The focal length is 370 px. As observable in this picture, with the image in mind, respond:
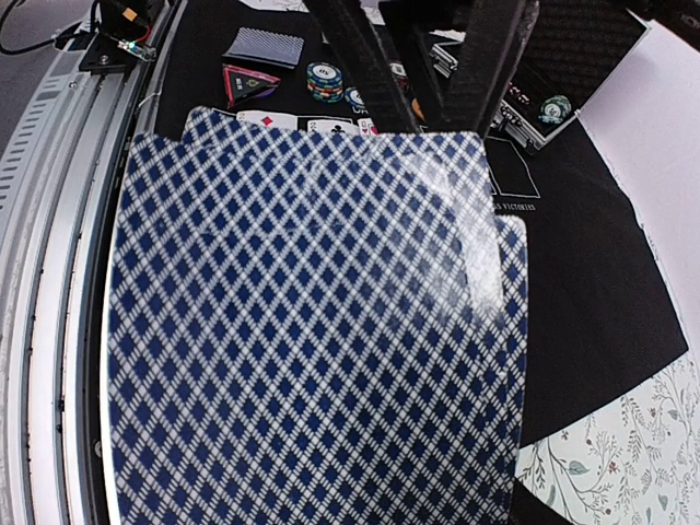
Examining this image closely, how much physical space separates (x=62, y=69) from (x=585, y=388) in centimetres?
67.4

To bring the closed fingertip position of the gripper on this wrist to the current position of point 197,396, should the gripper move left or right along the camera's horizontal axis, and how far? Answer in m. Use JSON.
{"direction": "left", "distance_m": 0.024}

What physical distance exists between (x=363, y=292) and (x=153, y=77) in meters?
0.419

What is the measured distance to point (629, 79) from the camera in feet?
1.592

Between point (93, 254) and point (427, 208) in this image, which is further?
point (93, 254)

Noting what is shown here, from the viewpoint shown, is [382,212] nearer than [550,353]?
Yes

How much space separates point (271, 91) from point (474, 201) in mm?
357

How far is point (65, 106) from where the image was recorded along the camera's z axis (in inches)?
11.18

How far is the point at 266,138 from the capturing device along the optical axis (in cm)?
6.2

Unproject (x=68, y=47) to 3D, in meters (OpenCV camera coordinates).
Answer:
(-0.361, -0.271, 0.324)

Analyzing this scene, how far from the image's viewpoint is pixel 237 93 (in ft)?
1.119

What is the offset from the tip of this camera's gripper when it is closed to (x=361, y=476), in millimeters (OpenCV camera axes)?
(0, -18, -41)

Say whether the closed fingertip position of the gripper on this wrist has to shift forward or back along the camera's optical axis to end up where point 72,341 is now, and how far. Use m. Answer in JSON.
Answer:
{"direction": "forward", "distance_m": 0.112}

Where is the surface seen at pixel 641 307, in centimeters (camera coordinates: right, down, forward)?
(39.0, 6.4, 39.5)

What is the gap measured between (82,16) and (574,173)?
763 millimetres

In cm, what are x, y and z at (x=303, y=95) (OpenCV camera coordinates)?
(-5.3, -17.8, 37.5)

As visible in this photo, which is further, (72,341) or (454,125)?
(72,341)

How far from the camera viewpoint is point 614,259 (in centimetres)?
41.8

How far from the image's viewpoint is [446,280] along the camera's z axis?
62 mm

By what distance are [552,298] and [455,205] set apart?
0.343 metres

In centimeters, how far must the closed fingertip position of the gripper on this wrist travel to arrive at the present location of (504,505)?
4.7

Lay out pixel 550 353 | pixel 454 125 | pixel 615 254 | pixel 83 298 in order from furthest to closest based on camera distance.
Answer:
pixel 615 254 → pixel 550 353 → pixel 83 298 → pixel 454 125

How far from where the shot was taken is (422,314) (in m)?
0.060

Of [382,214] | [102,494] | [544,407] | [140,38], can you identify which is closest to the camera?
[382,214]

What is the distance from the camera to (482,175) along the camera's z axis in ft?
0.224

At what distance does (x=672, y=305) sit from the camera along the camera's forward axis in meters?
0.429

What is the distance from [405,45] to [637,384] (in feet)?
1.446
